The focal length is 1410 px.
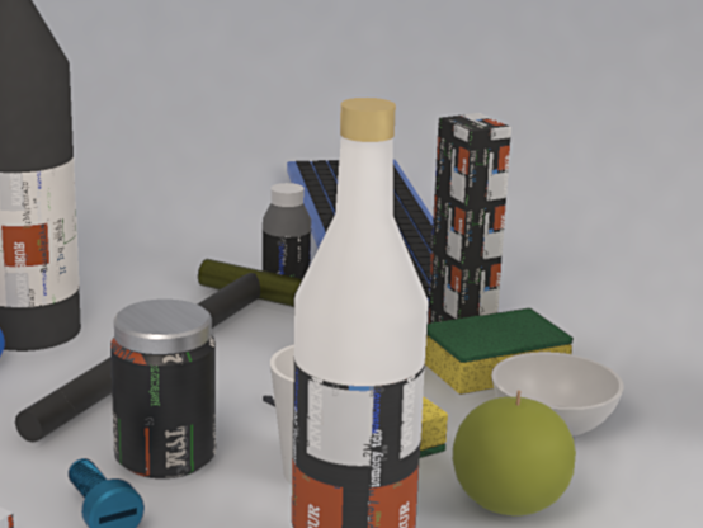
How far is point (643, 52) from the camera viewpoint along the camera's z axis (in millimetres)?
2304

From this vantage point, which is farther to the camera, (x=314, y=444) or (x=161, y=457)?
(x=161, y=457)

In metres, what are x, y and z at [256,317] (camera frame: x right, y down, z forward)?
(-0.084, 0.048, 1.243)

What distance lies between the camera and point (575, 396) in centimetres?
109.2

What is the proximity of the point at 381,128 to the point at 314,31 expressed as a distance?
5.489ft

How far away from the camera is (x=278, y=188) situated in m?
1.278

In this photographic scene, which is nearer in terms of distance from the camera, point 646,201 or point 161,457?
point 161,457

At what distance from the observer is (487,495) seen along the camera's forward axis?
0.918 metres

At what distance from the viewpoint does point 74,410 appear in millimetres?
1039

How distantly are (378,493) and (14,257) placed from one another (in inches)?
17.88

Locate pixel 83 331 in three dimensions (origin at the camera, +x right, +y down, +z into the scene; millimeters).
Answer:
(-231, 58, 1203)

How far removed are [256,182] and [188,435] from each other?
67.7cm

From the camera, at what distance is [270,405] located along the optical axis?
3.561ft

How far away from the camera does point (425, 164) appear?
169.0cm

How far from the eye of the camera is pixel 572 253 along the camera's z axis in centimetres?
142.0

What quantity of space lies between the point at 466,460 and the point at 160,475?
212 mm

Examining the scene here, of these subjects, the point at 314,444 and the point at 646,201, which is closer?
the point at 314,444
